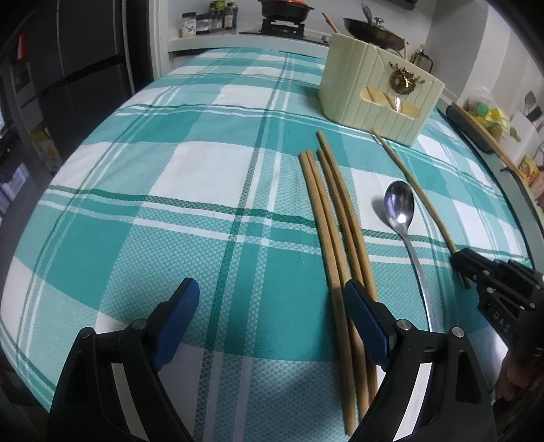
- What is the distance between the camera and the spot at (311, 55)?
- 51.3 cm
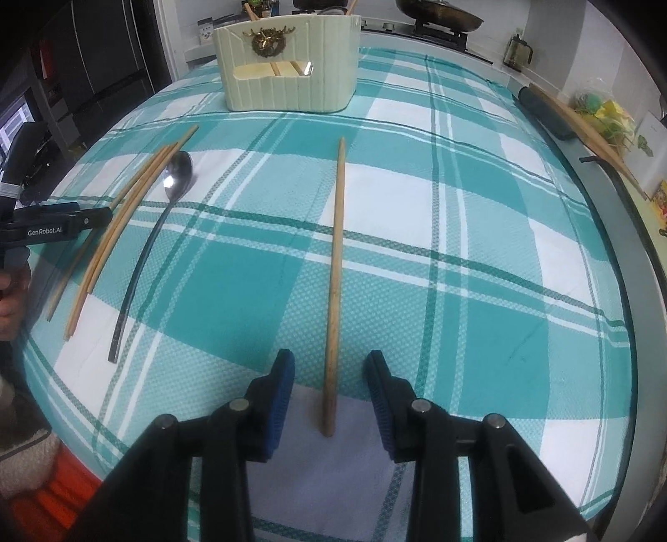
- What is the distance between the camera and the spot at (371, 313)?
- 13.6 cm
